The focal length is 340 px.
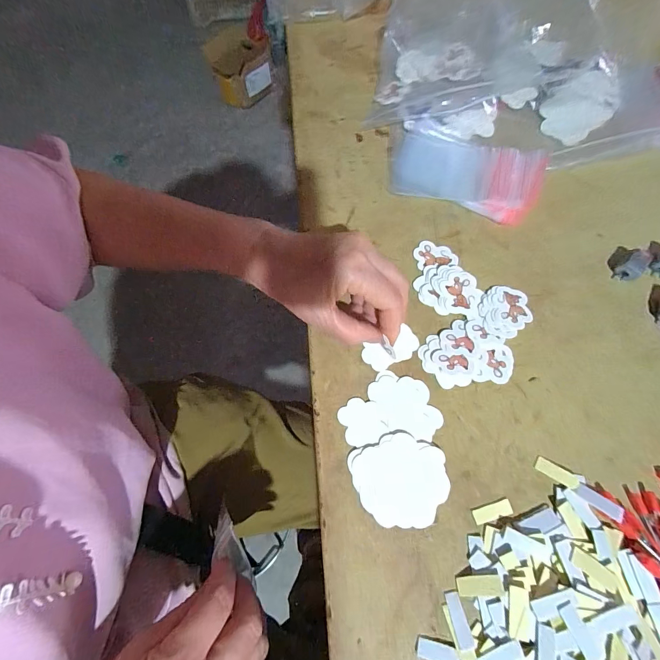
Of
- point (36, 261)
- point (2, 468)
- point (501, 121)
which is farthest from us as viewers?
point (501, 121)

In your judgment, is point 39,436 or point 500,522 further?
point 500,522

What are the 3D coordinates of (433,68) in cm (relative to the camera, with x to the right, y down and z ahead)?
(13.1, -33.0, 42.6)

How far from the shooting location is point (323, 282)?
24.1 cm

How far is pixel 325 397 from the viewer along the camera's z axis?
0.279 m

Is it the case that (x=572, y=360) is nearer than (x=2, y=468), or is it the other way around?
(x=2, y=468)

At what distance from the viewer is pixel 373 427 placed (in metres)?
0.269

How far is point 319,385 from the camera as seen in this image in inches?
11.14

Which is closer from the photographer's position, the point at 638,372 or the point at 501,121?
the point at 638,372

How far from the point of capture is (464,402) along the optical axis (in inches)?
10.81

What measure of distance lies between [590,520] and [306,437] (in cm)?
25.5

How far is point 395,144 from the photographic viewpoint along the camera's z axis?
15.16 inches

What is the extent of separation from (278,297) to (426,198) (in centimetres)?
20.4

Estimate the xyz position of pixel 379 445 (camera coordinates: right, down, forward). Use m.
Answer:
(0.038, 0.089, 0.260)

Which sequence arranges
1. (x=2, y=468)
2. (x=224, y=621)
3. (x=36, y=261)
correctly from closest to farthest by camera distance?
(x=2, y=468), (x=224, y=621), (x=36, y=261)

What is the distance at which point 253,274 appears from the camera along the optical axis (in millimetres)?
264

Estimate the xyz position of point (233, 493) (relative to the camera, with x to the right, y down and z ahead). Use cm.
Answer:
(-10.6, 17.9, 36.9)

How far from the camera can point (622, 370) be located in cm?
28.0

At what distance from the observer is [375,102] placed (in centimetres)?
41.9

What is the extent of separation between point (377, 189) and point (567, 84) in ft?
0.892

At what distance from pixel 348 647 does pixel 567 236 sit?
0.389 metres

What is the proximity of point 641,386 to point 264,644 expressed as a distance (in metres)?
0.347

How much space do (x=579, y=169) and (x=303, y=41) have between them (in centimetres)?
40.3
